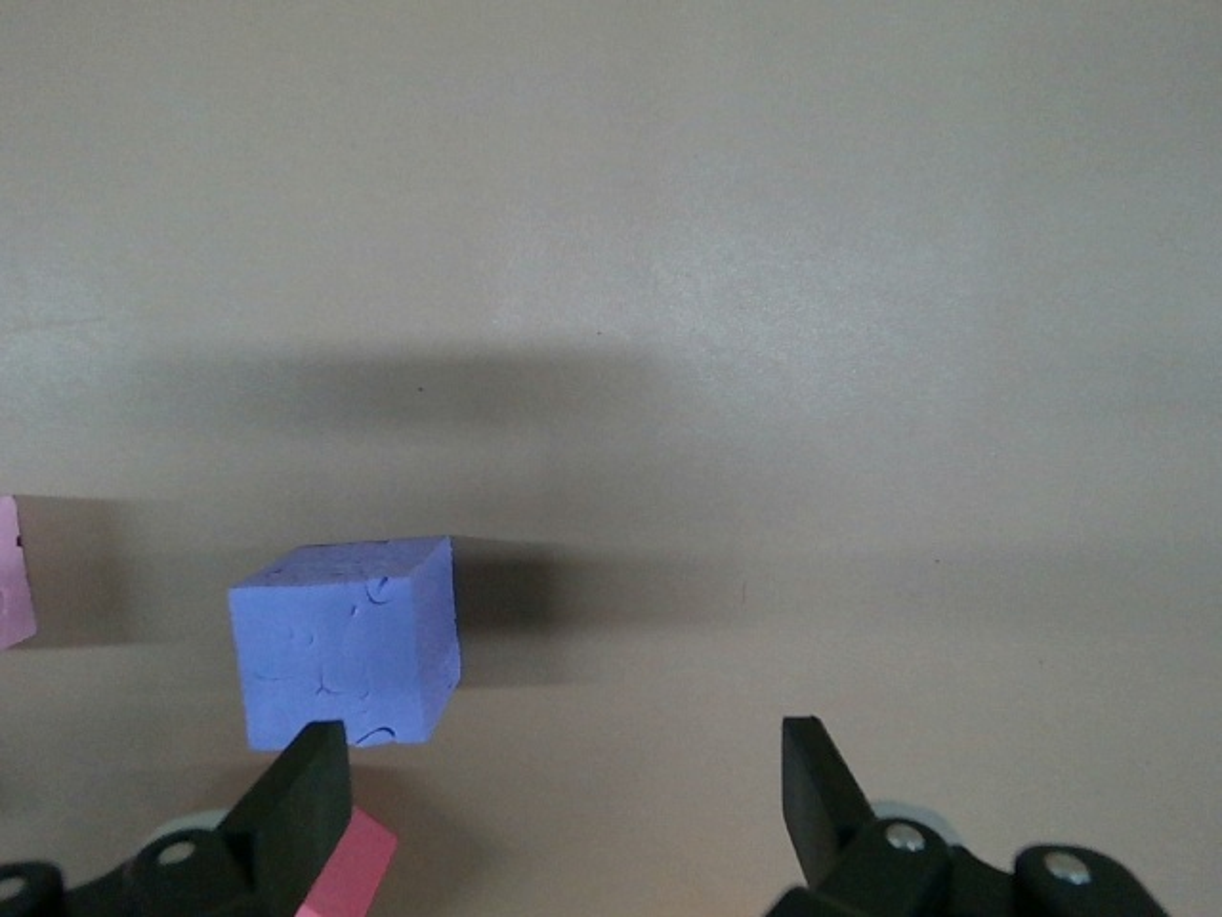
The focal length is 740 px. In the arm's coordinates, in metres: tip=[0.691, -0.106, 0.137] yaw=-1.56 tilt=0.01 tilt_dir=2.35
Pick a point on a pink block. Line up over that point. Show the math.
Pink block: pixel (346, 887)
Spot straight below the gripper: (587, 564)
Error right in the picture: about -0.092 m
Error up in the picture: about -0.116 m
Picture right, in the arm's axes = (cos(yaw), sin(yaw)) = (cos(-1.56), sin(-1.56)) = (0.011, -1.000)
Picture up, in the arm's axes = (-sin(yaw), cos(yaw)) = (1.000, 0.011)
Move = error right * picture right + error up * picture up = -0.092 * (0.011, -1.000) + (-0.116) * (1.000, 0.011) = (-0.117, 0.091) m
Target = tip + move = (0.691, -0.106) + (-0.117, 0.091) = (0.574, -0.015) m
Distance to move = sqrt((-0.117)^2 + 0.091^2) = 0.148 m
Lined up before moving (within 0.02 m)? 0.148 >= 0.02, so no
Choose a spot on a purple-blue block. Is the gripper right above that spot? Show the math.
Purple-blue block: pixel (346, 629)
Spot straight below the gripper: (587, 564)
Error right in the picture: about -0.079 m
Error up in the picture: about -0.006 m
Picture right, in the arm's axes = (cos(yaw), sin(yaw)) = (cos(-1.56), sin(-1.56)) = (0.011, -1.000)
Picture up, in the arm's axes = (-sin(yaw), cos(yaw)) = (1.000, 0.011)
Move = error right * picture right + error up * picture up = -0.079 * (0.011, -1.000) + (-0.006) * (1.000, 0.011) = (-0.007, 0.079) m
Target = tip + move = (0.691, -0.106) + (-0.007, 0.079) = (0.684, -0.027) m
Distance to move = sqrt((-0.007)^2 + 0.079^2) = 0.079 m
Lined up (within 0.02 m)? 0.079 >= 0.02, so no
